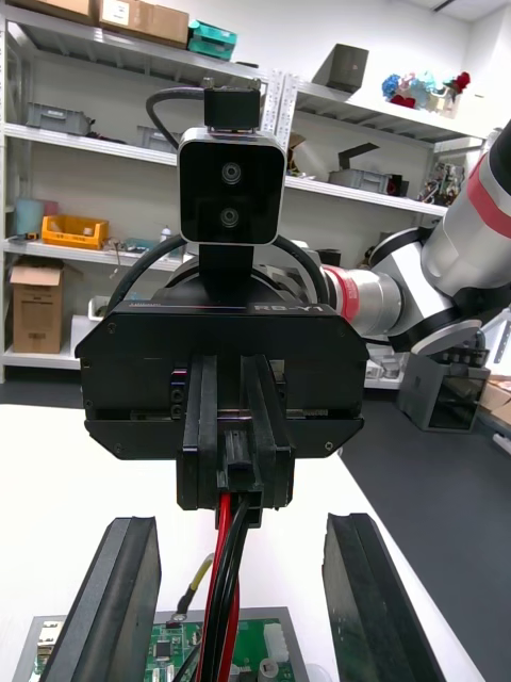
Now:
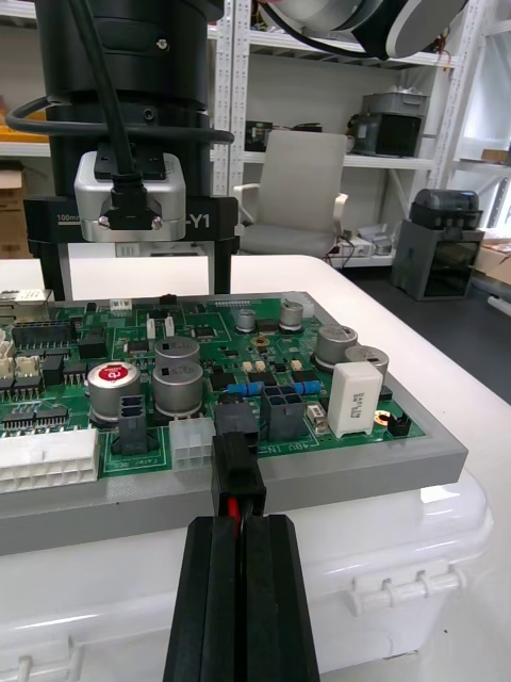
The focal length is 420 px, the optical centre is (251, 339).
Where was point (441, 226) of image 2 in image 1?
[448, 361]
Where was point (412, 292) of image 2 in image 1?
[417, 421]
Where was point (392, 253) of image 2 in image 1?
[399, 376]
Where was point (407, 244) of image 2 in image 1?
[414, 373]
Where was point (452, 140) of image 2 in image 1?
hidden
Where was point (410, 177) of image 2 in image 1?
hidden
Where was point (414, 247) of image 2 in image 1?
[421, 377]
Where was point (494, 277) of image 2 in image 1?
[499, 417]
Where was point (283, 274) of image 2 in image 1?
hidden
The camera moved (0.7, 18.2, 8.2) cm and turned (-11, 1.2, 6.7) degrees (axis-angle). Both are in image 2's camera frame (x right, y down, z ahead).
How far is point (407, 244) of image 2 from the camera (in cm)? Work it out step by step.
Same point in image 1: (414, 373)
Lens distortion: small
Corrected for the turn = (414, 373) rotated by (11, -1.2, -6.7) degrees = (403, 274)
Shift in y = 274 − 244 = 30 px
Pixels from centre = 274 − 339 = -65 px
Depth = (focal length × move down − pixels from centre × move ahead) ÷ shift = (420 × 18.2 − (-65) × 8.2) ÷ 30 = (7644 − (-533)) ÷ 30 = 8177 ÷ 30 = 272.6 cm
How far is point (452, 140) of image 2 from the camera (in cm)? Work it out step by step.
Same point in image 1: hidden, so can't triangulate
Depth ≈ 259.1 cm
